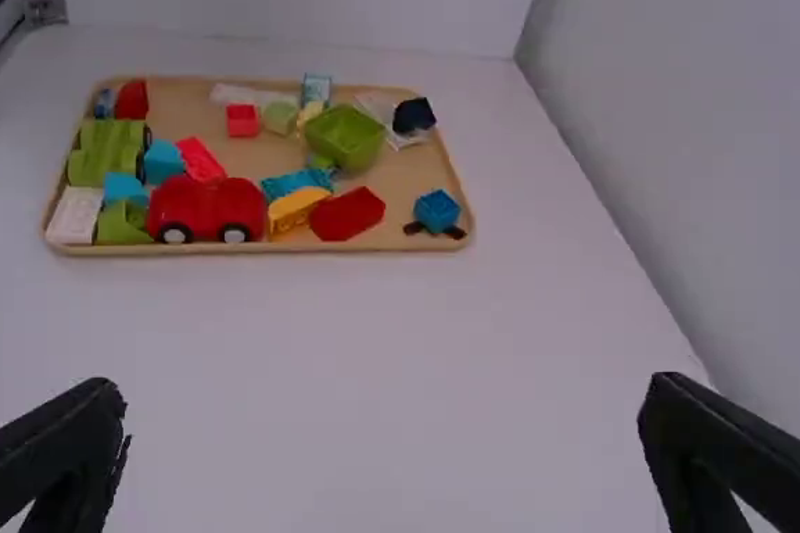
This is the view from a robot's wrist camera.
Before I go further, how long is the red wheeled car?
9.4 centimetres

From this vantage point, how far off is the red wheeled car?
45.5 centimetres

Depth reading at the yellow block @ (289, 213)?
46.4 centimetres

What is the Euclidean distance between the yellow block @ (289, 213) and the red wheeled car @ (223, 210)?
5.4 centimetres

